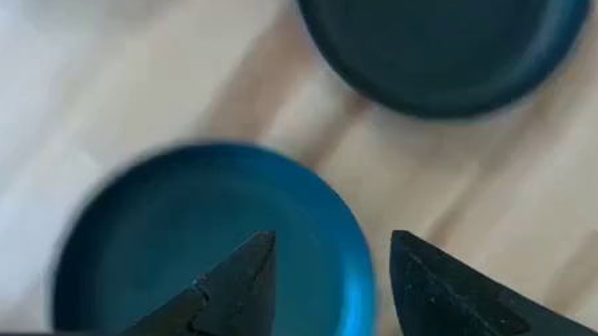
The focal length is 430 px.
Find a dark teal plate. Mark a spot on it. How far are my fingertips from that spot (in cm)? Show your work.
Where the fingertips would meet: at (340, 251), depth ≈ 11.0 cm
Dark teal plate: at (444, 11), depth ≈ 29.2 cm
Ahead = object depth − fingertip depth = 29.2 − 11.0 = 18.2 cm
Right of the fingertips ≈ 8.8 cm
Down from the fingertips ≈ -13.0 cm
Total distance = √(ahead² + right² + down²) = √(18.2² + 8.8² + (-13.0)²) = 24.0 cm
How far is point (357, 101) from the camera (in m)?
0.29
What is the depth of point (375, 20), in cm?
28.8
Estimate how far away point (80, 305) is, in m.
0.27
